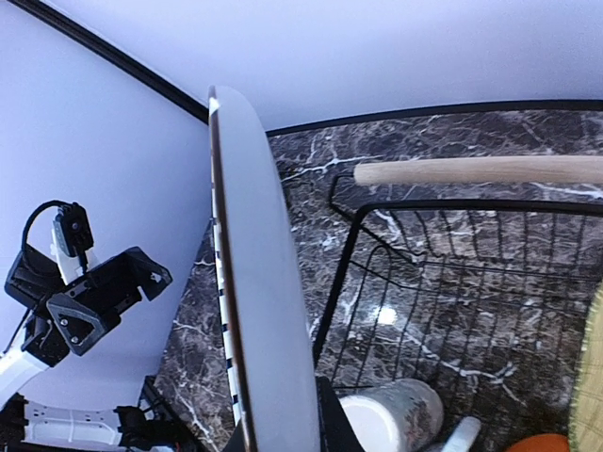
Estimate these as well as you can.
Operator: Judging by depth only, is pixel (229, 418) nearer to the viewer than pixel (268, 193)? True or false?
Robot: false
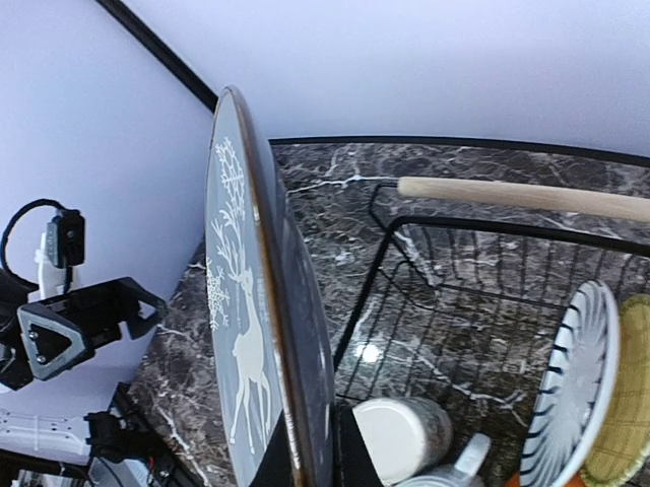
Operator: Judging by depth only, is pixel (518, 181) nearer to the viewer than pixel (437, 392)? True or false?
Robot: false
